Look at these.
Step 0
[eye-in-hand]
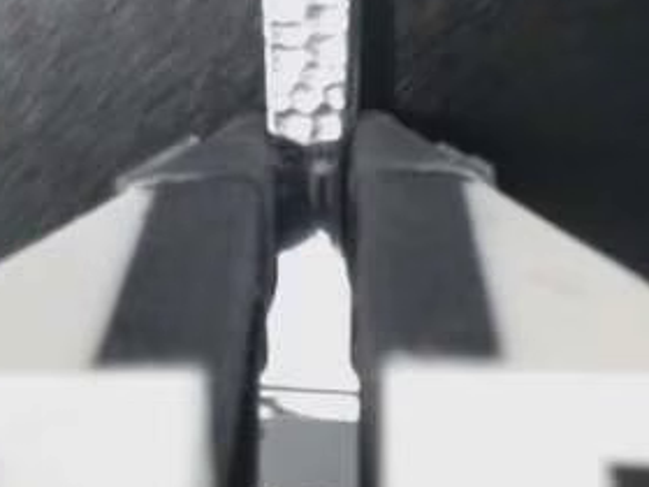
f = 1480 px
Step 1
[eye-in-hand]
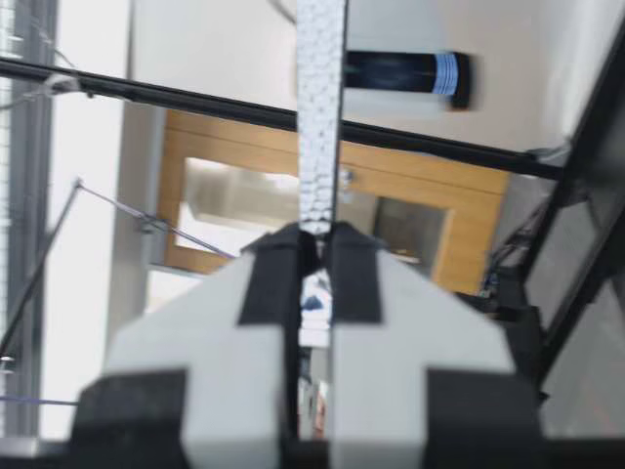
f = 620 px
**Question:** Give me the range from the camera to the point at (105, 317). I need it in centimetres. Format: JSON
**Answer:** {"result_cm": 368}

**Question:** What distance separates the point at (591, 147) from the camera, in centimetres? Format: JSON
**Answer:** {"result_cm": 72}

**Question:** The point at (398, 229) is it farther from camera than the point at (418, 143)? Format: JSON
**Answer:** {"result": true}

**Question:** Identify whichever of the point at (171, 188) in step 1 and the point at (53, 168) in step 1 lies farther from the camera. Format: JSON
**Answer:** {"result": "point at (171, 188) in step 1"}

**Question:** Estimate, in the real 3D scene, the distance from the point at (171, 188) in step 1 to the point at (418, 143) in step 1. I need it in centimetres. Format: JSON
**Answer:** {"result_cm": 344}

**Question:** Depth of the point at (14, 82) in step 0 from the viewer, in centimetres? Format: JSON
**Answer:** {"result_cm": 15}

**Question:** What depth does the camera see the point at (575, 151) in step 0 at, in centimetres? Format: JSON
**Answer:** {"result_cm": 14}

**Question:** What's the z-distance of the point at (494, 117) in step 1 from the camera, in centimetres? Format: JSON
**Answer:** {"result_cm": 79}

